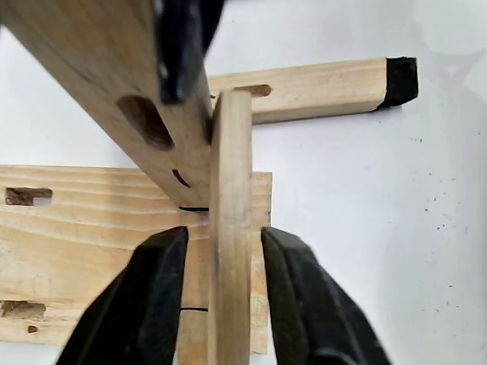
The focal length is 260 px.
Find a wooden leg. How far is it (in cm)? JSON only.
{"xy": [232, 154], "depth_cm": 8.4}
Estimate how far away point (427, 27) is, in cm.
23.3
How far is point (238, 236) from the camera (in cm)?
8.2
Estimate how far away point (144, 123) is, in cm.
9.6
